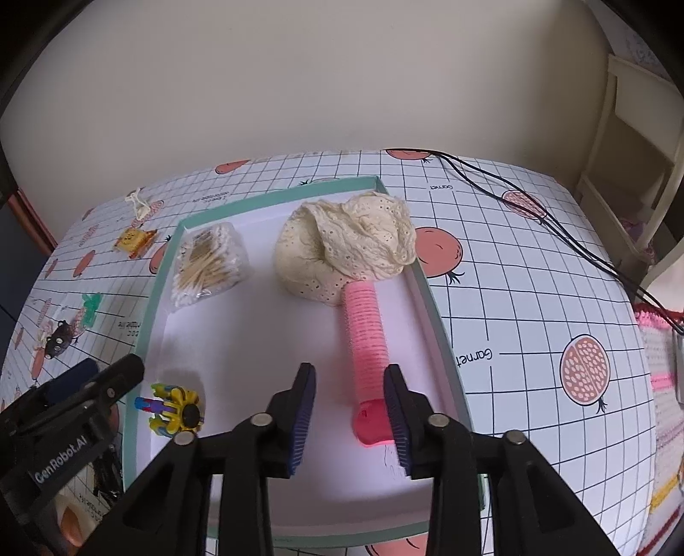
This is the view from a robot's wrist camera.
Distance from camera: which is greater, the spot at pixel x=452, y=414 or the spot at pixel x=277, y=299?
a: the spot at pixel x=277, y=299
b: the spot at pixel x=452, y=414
a
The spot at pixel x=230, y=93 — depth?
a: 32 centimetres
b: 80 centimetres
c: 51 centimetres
a
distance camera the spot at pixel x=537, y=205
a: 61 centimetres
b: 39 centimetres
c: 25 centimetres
c
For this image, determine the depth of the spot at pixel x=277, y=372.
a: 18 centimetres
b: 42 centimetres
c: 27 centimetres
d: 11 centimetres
a
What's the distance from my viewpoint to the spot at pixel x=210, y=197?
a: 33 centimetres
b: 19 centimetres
a
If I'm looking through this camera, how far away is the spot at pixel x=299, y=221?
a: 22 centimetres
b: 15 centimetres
a
